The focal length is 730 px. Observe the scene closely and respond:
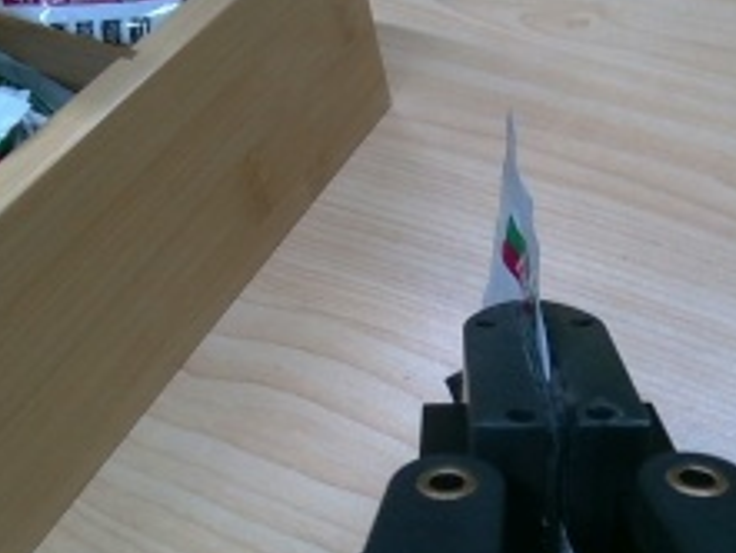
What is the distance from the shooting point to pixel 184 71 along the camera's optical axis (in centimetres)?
18.4

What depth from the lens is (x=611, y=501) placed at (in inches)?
2.92

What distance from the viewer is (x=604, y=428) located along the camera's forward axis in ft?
0.241

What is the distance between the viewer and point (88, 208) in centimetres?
17.3

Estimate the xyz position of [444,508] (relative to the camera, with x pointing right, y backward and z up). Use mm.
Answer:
(7, -65, -21)

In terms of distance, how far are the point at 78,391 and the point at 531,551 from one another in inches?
5.56

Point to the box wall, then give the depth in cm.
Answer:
(14, 394), 17.1 cm

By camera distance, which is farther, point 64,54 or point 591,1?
point 591,1

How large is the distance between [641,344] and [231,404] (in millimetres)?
114

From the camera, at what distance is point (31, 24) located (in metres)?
0.202

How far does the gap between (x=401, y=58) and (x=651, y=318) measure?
0.148 m

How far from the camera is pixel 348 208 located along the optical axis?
0.792ft

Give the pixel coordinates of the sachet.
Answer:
(514, 244)

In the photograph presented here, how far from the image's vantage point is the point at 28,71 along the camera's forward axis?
21.3 centimetres

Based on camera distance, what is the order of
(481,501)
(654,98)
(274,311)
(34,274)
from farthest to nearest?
(654,98)
(274,311)
(34,274)
(481,501)

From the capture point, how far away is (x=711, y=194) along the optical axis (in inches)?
8.46

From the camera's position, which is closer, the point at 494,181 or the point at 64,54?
the point at 64,54

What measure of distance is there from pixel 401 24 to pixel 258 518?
0.668 feet

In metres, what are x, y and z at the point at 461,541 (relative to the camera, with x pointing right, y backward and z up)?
(0.008, -0.060, -0.023)
